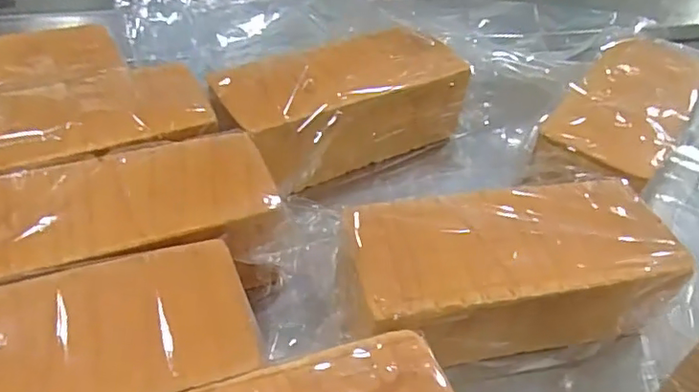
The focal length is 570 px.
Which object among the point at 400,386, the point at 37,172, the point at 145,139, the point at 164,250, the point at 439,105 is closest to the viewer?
the point at 400,386

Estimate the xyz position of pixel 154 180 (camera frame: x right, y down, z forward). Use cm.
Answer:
(-20.5, -1.7, 60.4)

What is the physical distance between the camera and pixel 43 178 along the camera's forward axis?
1.903ft

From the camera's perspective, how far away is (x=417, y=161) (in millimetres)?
854

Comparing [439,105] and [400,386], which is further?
[439,105]

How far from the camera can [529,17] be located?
3.624 ft

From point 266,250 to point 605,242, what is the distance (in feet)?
1.150

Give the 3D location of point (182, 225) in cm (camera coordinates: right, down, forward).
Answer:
(-16.4, 2.9, 56.6)

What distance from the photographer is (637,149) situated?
2.349ft

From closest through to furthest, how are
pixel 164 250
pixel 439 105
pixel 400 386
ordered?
pixel 400 386 < pixel 164 250 < pixel 439 105

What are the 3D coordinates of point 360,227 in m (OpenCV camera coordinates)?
(0.011, 0.031, 0.565)

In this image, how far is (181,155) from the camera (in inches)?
24.90

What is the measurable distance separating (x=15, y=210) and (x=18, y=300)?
0.106 meters

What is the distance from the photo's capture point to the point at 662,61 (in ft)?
2.690

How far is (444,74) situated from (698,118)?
0.492 meters

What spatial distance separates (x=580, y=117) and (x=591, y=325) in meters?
0.304

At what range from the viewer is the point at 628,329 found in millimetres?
623

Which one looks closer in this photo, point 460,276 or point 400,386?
point 400,386

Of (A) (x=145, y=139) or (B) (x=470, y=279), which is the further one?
(A) (x=145, y=139)

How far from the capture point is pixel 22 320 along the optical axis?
0.466 m

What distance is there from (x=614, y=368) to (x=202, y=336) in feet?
1.469

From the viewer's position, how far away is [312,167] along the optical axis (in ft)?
2.481

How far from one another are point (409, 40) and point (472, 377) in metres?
0.485
